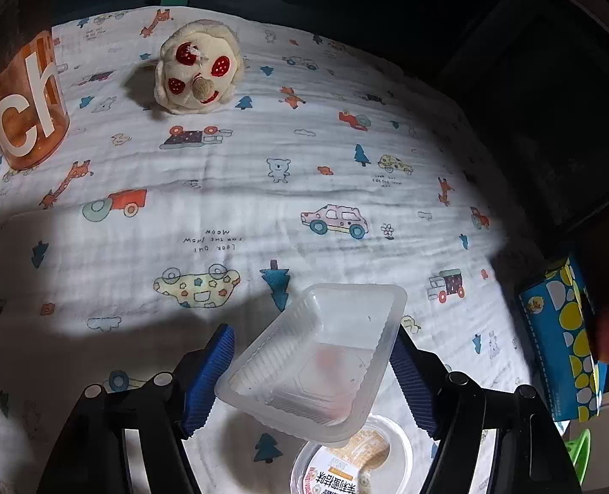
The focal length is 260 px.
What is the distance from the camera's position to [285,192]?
0.629 ft

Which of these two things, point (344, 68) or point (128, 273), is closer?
point (128, 273)

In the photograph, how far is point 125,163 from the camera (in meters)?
0.16

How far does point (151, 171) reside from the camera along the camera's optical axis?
16.3 cm

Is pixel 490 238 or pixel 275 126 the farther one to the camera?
pixel 490 238

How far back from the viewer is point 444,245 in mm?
233

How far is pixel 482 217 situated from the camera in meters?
0.29

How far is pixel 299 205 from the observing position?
0.628 ft

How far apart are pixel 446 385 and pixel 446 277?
17.1 centimetres

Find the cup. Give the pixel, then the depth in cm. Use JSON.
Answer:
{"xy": [350, 477], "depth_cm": 9.9}

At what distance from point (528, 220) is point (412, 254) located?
1.276ft

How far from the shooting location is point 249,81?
0.820 feet

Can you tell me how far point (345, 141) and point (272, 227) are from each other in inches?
5.36

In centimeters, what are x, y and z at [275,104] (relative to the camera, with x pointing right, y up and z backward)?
(-3.1, 14.9, -24.3)

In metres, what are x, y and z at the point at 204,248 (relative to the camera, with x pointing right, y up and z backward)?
(-0.061, -0.001, -0.152)

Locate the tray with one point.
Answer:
(322, 358)

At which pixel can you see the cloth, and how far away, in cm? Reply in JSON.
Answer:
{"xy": [224, 192], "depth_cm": 16.6}

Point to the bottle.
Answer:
(24, 94)

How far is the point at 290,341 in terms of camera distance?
121mm

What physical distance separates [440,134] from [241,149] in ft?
1.11

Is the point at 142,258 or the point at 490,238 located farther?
the point at 490,238
